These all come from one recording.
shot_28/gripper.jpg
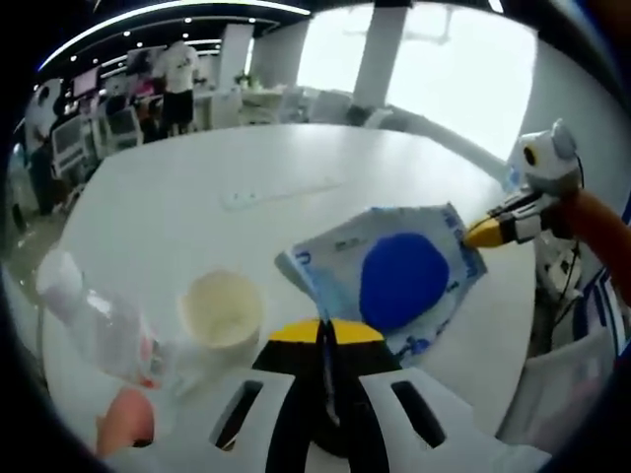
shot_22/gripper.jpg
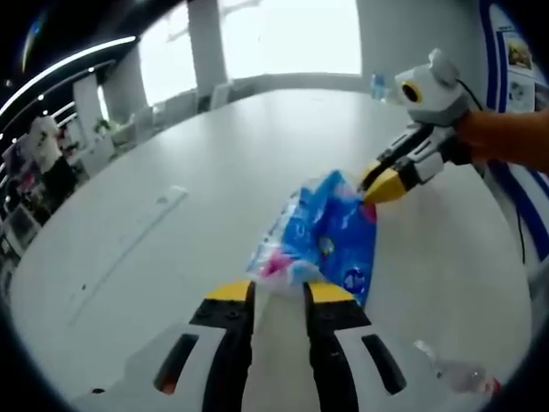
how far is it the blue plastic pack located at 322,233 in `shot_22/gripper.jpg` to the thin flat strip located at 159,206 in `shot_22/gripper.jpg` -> Around 250 millimetres.
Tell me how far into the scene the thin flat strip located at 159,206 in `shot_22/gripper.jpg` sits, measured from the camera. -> Around 264 millimetres.
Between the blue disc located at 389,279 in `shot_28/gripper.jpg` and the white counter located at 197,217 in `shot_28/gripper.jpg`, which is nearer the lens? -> The blue disc.
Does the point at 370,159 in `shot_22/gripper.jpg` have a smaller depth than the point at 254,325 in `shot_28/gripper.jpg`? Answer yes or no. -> No.
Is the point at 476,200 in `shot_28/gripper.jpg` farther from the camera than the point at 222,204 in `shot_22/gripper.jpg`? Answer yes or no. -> Yes.
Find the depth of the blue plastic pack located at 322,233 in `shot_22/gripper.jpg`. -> Around 158 millimetres.
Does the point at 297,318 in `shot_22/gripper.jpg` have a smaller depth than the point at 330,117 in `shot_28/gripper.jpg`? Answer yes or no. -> Yes.
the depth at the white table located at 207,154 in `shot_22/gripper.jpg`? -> Around 400 millimetres.
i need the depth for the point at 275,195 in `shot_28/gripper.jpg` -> Around 412 millimetres.
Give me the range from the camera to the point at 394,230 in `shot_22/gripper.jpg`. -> Around 180 millimetres.
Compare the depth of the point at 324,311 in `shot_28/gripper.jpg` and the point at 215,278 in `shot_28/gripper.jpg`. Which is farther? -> The point at 215,278 in `shot_28/gripper.jpg`.
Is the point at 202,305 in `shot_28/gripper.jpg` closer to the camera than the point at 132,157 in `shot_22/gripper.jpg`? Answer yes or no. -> Yes.
